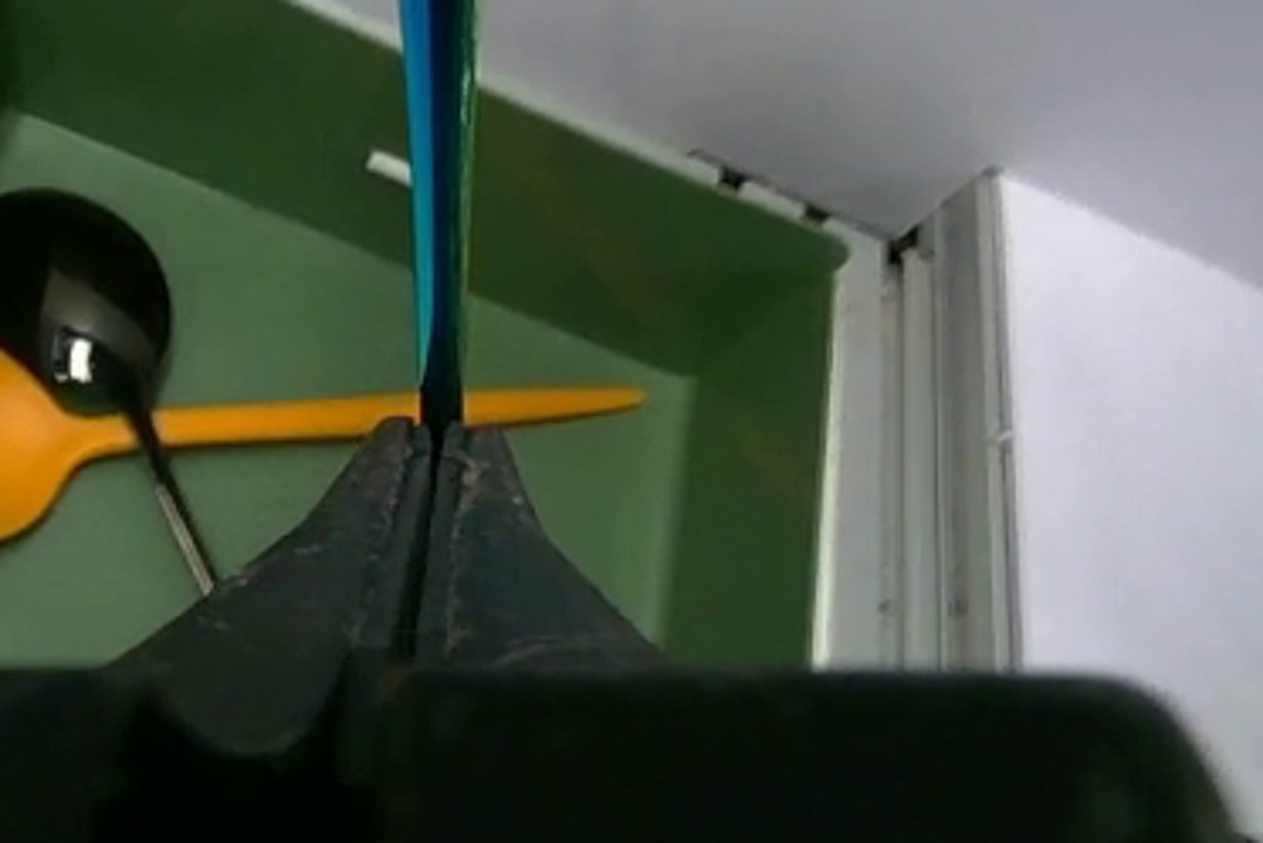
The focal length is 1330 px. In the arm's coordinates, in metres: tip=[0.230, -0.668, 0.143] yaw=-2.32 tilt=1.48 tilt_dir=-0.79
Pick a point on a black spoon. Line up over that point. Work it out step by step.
Black spoon: at (59, 282)
Where the gripper would land: (184, 736)
Offset right in the picture ≈ -0.039 m
Offset up in the picture ≈ 0.081 m
Picture right, in the arm's axes = (cos(yaw), sin(yaw)) = (cos(-2.32), sin(-2.32)) = (-0.681, -0.732)
Picture up, in the arm's axes = (-sin(yaw), cos(yaw)) = (0.732, -0.681)
Move = offset right × picture right + offset up × picture up = -0.039 × (-0.681, -0.732) + 0.081 × (0.732, -0.681) = (0.086, -0.027) m
Goal = tip + move = (0.230, -0.668) + (0.086, -0.027) = (0.316, -0.695) m
Distance to move = √(0.086² + (-0.027)²) = 0.090 m
Lined up before moving (within 0.02 m)? 0.090 ≥ 0.02, so no
